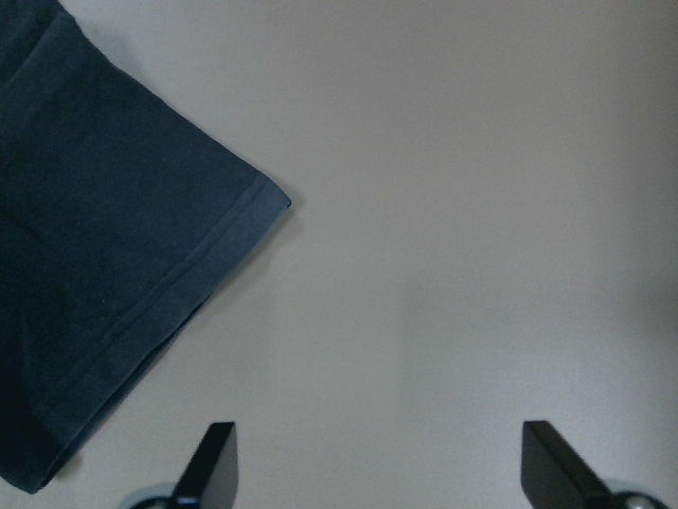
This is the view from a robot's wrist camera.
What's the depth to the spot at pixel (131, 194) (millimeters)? Around 262 mm
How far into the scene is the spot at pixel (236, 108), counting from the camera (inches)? Around 11.4 in
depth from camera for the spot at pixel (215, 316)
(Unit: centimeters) Around 25.0 cm
